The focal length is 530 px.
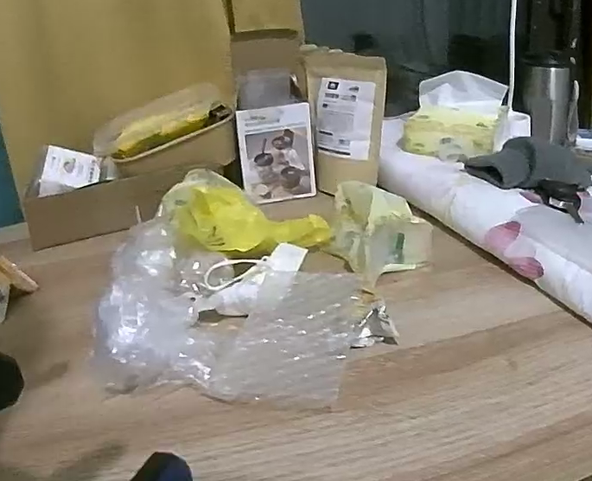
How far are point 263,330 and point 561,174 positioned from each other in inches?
14.82

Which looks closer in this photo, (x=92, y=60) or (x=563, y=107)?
(x=92, y=60)

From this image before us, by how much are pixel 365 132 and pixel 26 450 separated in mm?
506

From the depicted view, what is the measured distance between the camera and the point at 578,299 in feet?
1.261

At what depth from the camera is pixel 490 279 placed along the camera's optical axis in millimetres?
461

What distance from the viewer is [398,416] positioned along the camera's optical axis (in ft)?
1.059

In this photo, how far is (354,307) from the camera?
0.390 m

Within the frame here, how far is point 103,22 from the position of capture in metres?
0.620

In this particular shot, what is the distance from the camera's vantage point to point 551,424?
29.3 cm

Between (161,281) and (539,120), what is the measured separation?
0.596 m

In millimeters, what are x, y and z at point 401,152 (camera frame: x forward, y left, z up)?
(686, -136, 117)

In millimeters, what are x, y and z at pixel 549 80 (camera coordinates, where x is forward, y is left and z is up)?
(700, -364, 249)

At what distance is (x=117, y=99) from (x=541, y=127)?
616 mm

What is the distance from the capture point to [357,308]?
39.0 centimetres

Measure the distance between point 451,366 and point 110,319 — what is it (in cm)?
24.4

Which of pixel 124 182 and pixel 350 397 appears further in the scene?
pixel 124 182

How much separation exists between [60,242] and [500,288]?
0.524 metres

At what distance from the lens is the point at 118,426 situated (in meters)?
0.341

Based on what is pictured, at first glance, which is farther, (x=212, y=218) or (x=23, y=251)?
(x=23, y=251)

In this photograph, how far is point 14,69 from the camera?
62.8 cm

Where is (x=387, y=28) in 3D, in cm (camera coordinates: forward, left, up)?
(90.1, -15.0, 38.9)

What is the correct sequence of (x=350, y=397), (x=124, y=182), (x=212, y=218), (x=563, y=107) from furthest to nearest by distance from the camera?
(x=563, y=107) > (x=124, y=182) > (x=212, y=218) > (x=350, y=397)

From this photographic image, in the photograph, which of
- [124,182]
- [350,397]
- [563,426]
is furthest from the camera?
[124,182]
